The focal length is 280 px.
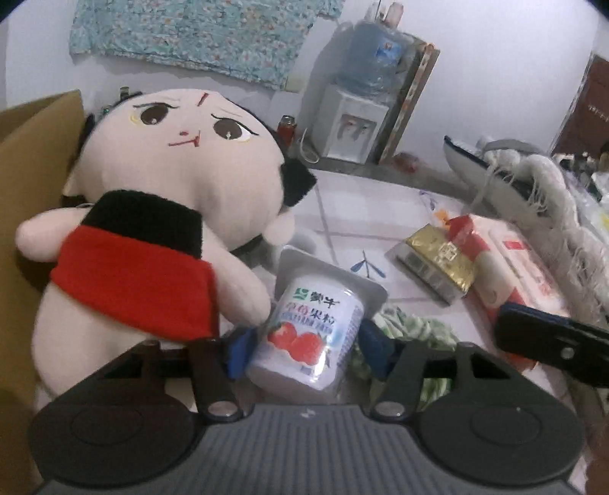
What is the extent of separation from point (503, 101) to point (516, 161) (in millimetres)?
1874

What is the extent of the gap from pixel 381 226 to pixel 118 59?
5.071ft

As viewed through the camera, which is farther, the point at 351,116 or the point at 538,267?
the point at 351,116

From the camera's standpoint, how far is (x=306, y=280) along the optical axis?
0.413 ft

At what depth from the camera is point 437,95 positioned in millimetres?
1405

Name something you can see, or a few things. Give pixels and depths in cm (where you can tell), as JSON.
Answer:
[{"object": "doll", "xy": [160, 213]}, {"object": "yogurt cup", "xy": [310, 335], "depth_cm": 11.0}]

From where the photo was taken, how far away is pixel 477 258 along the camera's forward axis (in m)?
0.250

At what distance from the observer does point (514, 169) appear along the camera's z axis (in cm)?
30.9

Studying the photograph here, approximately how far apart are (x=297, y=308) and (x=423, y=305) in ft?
0.456

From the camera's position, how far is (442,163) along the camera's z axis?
174.9 cm

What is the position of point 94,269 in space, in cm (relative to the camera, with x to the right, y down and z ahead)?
(-8.0, 0.5, 8.1)

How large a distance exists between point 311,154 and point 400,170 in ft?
1.940

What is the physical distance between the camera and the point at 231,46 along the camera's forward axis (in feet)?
3.635

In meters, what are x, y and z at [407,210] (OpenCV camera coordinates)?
(0.119, -0.053, 0.312)

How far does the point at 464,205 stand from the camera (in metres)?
0.378

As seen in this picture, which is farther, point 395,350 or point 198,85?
point 198,85

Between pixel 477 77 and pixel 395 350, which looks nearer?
pixel 395 350

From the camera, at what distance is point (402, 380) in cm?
6.8
